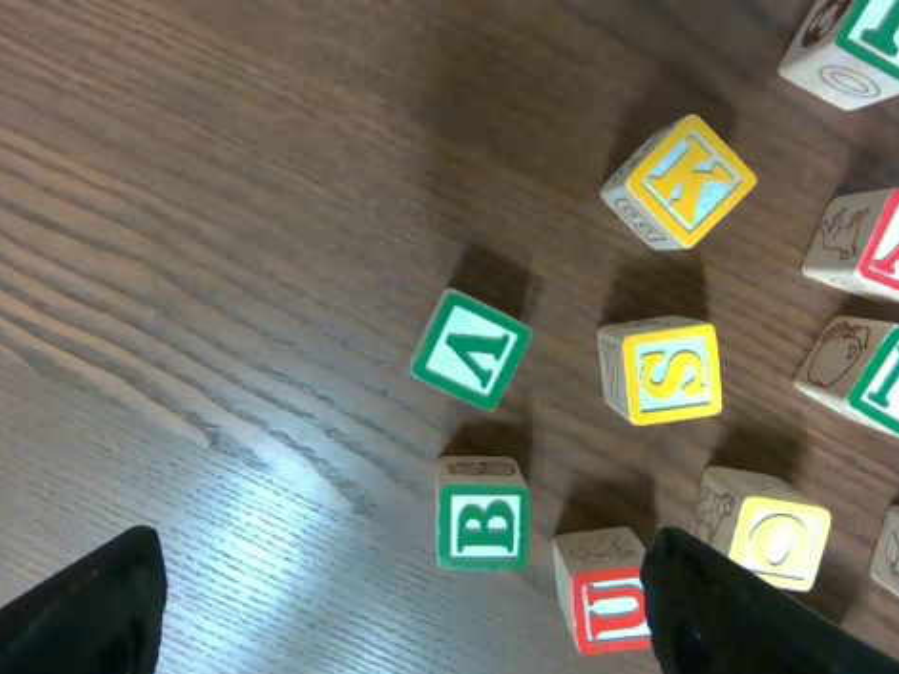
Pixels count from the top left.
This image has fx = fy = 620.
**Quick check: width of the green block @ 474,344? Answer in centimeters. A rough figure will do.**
Around 3 cm across.

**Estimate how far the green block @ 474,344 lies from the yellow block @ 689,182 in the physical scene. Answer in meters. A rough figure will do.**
It comes to 0.08 m.

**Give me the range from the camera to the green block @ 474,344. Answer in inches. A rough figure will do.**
Roughly 8 in.

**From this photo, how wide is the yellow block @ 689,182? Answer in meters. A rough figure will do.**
0.03 m wide.

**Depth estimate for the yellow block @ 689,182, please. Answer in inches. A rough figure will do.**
Around 7 in.

